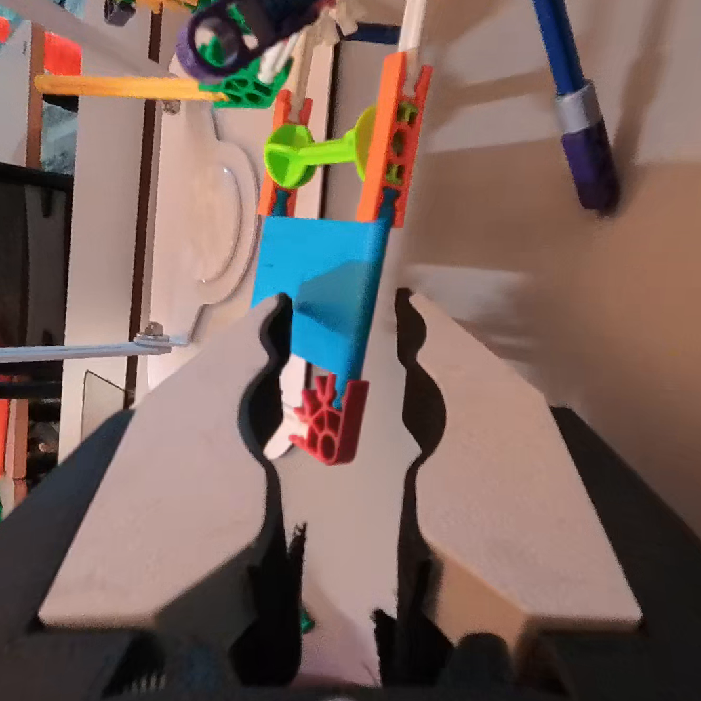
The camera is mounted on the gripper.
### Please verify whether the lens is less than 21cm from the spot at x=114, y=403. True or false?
false

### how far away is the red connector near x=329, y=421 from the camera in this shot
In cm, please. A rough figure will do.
14cm

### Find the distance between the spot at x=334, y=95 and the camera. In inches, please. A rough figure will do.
9in

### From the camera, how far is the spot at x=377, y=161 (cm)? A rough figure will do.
13cm

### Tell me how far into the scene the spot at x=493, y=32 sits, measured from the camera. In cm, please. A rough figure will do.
18cm

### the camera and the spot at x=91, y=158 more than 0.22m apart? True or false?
true

